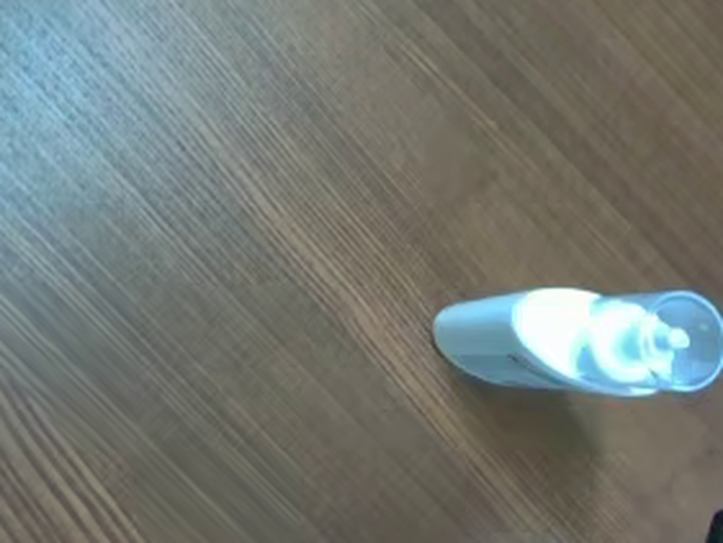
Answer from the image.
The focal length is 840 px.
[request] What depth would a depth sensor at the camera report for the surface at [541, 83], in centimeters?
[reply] Estimated at 40.5 centimetres.
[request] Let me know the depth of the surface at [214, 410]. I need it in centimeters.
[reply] Roughly 35.0 centimetres from the viewpoint.
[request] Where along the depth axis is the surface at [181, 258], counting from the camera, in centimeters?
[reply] It's roughly 35.3 centimetres from the lens.
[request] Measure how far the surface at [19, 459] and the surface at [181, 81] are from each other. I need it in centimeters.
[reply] My estimate is 17.3 centimetres.
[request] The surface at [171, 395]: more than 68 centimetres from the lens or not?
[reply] No
